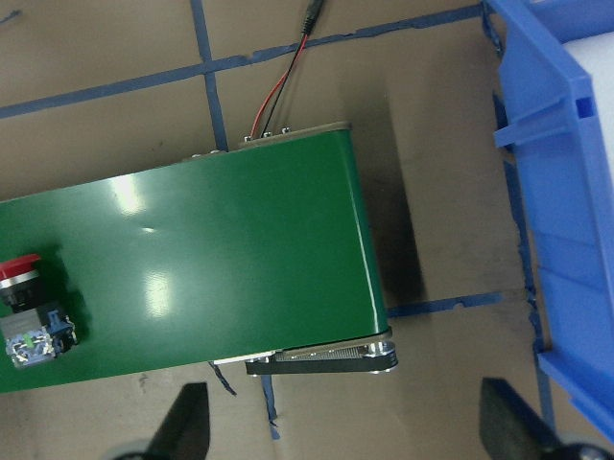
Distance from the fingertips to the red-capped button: 285 millimeters.
